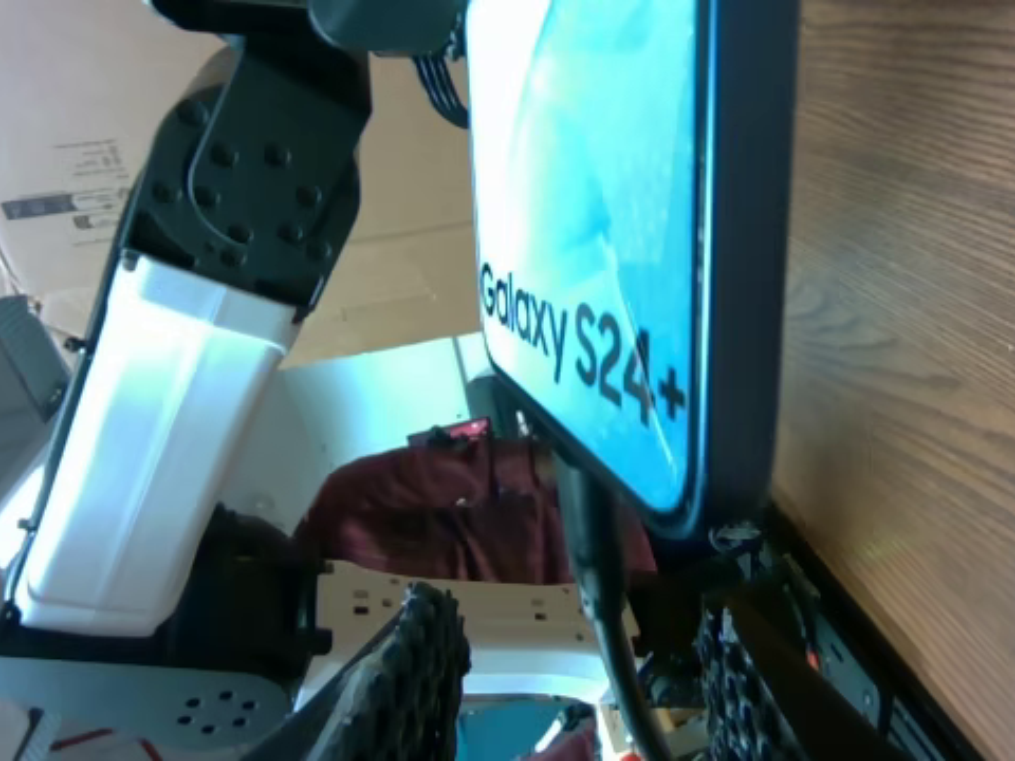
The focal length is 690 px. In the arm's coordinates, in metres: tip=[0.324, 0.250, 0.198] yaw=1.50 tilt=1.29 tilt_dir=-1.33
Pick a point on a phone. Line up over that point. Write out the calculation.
Phone: at (633, 91)
Where the gripper would land: right of the image
Error right in the image ~ -0.009 m
Error up in the image ~ 0.070 m
Image right, in the arm's axes = (cos(yaw), sin(yaw)) = (cos(1.50), sin(1.50)) = (0.071, 0.997)
Image up, in the arm's axes = (-sin(yaw), cos(yaw)) = (-0.997, 0.071)
Move = error right * image right + error up * image up = -0.009 * (0.071, 0.997) + 0.070 * (-0.997, 0.071) = (-0.070, -0.004) m
Target = tip + move = (0.324, 0.250) + (-0.070, -0.004) = (0.254, 0.246) m
Length of the move = sqrt((-0.070)**2 + (-0.004)**2) = 0.070 m
Lined up to begin with (within 0.02 m)? 0.070 >= 0.02, so no
